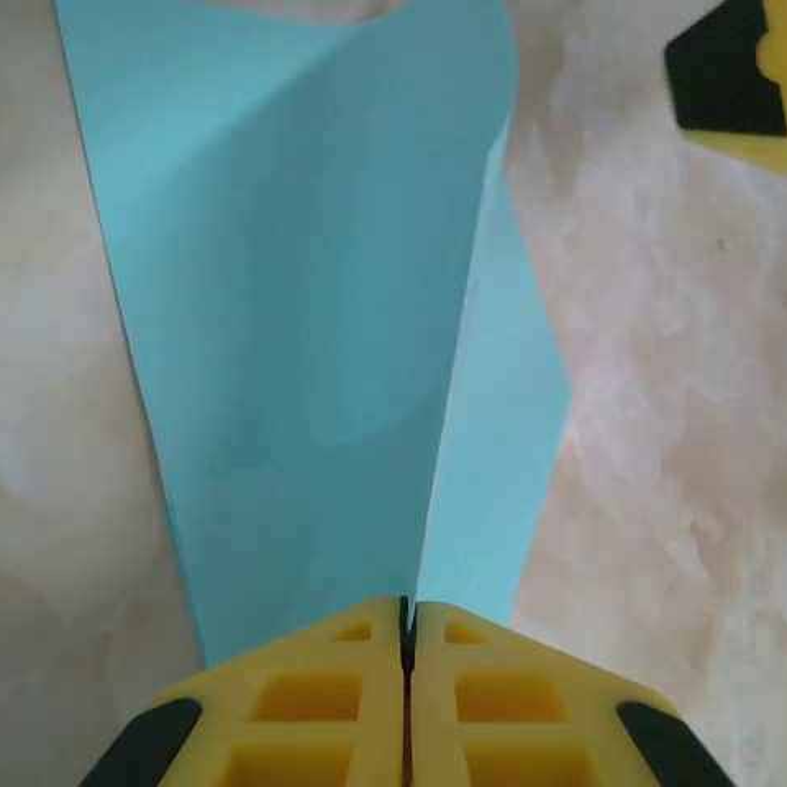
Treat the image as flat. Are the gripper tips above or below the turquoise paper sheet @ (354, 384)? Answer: Below
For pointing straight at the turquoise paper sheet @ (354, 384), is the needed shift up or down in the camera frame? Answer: Up
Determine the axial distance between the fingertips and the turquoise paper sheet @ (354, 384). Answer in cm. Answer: Approximately 4.8 centimetres
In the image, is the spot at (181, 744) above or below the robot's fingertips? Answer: Below
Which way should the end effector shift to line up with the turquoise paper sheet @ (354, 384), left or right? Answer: Left
